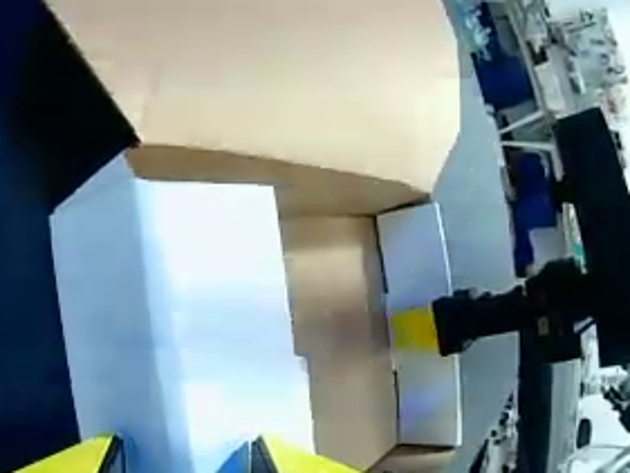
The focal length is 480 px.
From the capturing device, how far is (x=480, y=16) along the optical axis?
13.099 ft

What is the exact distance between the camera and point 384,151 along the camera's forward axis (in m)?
0.182

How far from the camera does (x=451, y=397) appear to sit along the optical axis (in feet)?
0.773

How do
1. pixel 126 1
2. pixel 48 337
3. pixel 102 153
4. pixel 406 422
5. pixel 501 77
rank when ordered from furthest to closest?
pixel 501 77 > pixel 406 422 > pixel 102 153 > pixel 48 337 > pixel 126 1

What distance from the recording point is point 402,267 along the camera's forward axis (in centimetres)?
25.0

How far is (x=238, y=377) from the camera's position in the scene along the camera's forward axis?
108mm

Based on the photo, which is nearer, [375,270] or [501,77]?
[375,270]

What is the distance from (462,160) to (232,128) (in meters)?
0.404

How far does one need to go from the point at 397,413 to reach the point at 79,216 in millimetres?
215

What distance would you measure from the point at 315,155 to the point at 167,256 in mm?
62

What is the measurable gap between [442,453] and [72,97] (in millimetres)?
244

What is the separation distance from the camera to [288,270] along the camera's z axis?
192mm

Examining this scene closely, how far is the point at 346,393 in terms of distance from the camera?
21.7 centimetres

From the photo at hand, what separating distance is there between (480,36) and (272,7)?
3.970m

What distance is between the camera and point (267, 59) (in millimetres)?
121

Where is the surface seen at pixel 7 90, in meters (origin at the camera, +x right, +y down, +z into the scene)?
(-0.081, -0.042, 0.105)

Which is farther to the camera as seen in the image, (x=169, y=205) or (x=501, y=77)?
(x=501, y=77)

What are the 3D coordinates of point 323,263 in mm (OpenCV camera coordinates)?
(4, 12, 215)

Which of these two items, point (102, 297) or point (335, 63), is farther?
point (335, 63)

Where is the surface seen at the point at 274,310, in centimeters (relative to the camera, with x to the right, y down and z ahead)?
(-1.0, 1.9, 12.0)

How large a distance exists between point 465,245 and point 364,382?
232 millimetres

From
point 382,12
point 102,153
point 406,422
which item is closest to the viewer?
point 102,153

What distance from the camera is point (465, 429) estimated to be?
38.9cm
